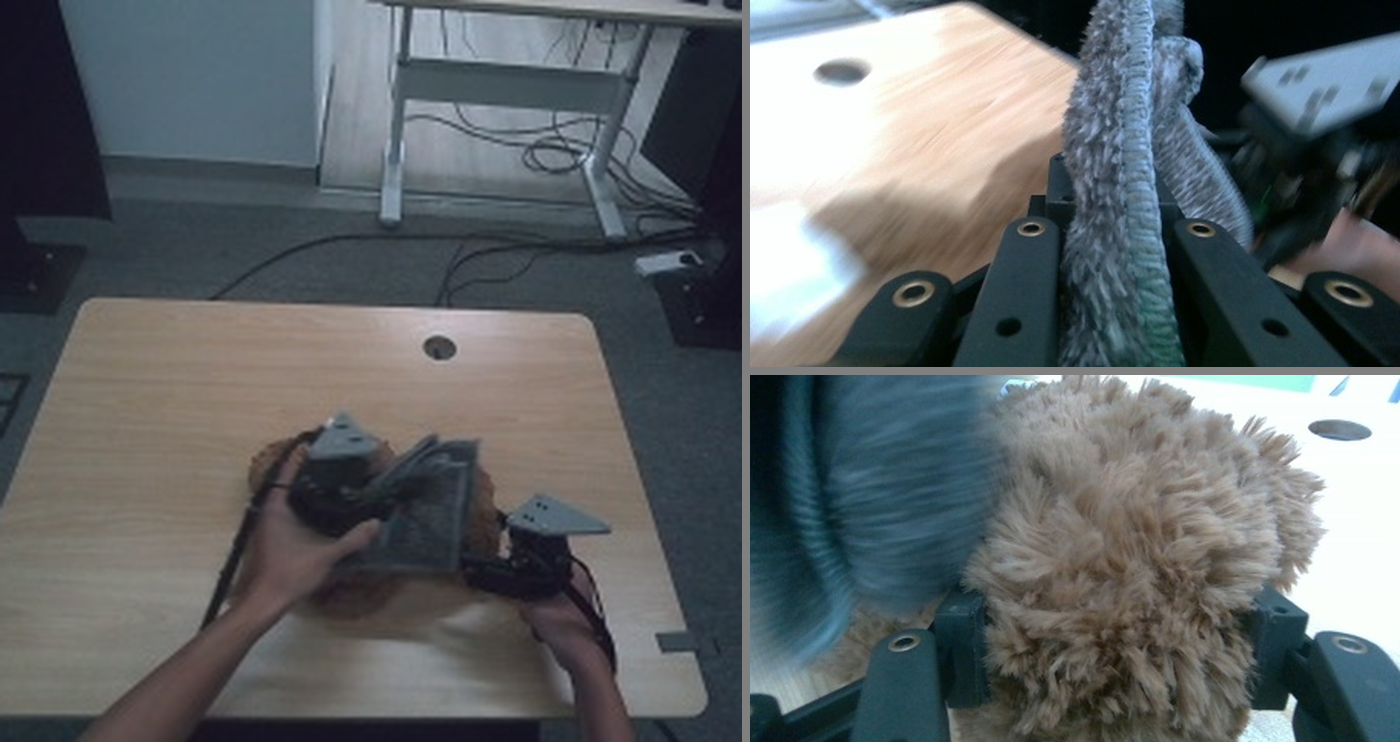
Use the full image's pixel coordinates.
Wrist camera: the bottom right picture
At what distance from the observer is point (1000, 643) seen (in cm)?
7.0

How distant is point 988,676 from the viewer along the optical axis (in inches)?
2.83

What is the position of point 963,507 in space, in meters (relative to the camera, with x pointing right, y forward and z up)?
(-0.025, 0.077, 0.012)

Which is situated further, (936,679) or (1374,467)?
(1374,467)

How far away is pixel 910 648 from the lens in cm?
6.3

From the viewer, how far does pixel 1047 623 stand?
2.62 inches

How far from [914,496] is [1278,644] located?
85mm

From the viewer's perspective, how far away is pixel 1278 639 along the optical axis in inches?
2.69

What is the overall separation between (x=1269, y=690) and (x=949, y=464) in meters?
0.085

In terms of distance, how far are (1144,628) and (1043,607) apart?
2.1cm

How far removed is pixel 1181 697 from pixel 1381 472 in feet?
0.992

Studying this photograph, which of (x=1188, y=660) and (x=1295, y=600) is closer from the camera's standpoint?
(x=1188, y=660)

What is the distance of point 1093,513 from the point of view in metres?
0.071

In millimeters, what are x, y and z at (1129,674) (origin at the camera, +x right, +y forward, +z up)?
(11, 65, -23)

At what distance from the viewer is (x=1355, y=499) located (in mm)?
234

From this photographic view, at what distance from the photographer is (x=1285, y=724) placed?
126 millimetres

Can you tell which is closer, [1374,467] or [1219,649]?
[1219,649]
